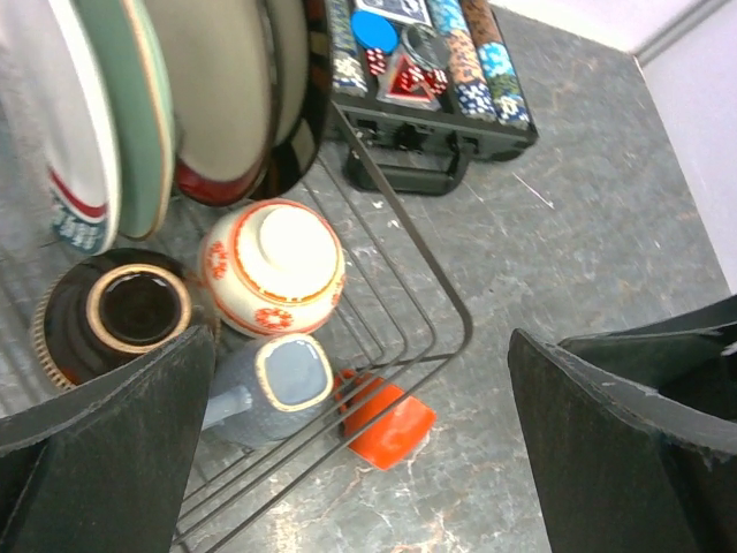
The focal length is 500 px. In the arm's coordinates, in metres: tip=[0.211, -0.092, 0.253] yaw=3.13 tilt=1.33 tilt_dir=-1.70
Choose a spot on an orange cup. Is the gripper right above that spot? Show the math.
Orange cup: pixel (385, 444)
Spot straight below the gripper: (247, 412)
Gap right in the image ≈ 0.111 m
Gap up in the image ≈ -0.008 m
Image right, in the arm's axes = (cos(yaw), sin(yaw)) = (cos(3.13), sin(3.13)) = (-1.000, 0.012)
Image up, in the arm's axes = (-sin(yaw), cos(yaw)) = (-0.012, -1.000)
Move = gap right · image right + gap up · image up = 0.111 · (-1.000, 0.012) + (-0.008) · (-0.012, -1.000) = (-0.111, 0.009) m
Target = tip + move = (0.211, -0.092) + (-0.111, 0.009) = (0.100, -0.083) m
Distance to move = √((-0.111)² + 0.009²) = 0.111 m
Lined up (within 0.02 m)? 0.111 ≥ 0.02, so no
